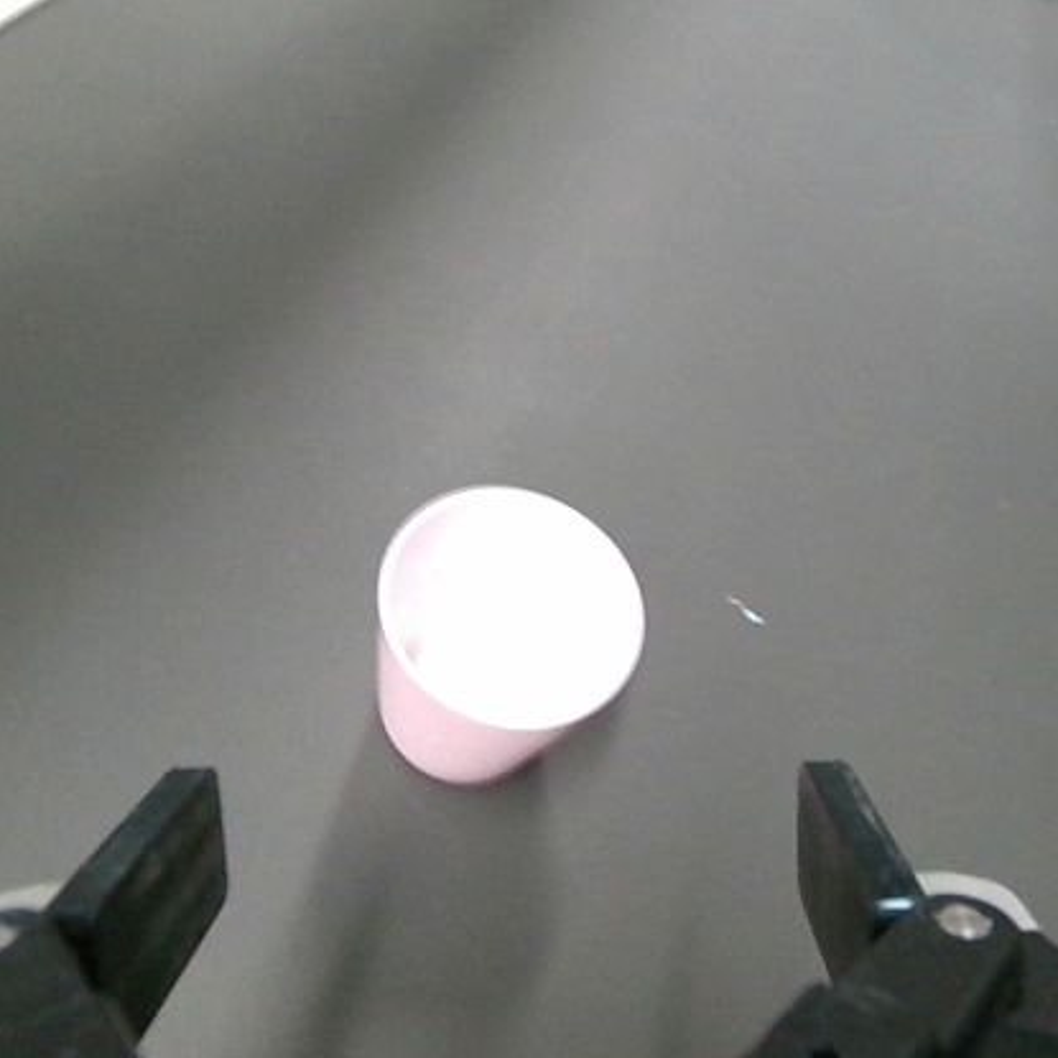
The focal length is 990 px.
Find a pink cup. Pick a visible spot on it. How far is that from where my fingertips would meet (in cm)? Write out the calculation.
Where the fingertips would meet: pixel (515, 830), depth ≈ 16.4 cm
Pink cup: pixel (508, 605), depth ≈ 31.6 cm
Forward = object depth - fingertip depth = 31.6 - 16.4 = 15.2 cm
Right of the fingertips ≈ -1.2 cm
Down from the fingertips ≈ -1.5 cm
Straight-line distance = √(forward² + right² + down²) = √(15.2² + (-1.2)² + (-1.5)²) = 15.3 cm
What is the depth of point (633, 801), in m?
0.344
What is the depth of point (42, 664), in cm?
31.4
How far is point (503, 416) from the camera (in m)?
0.427
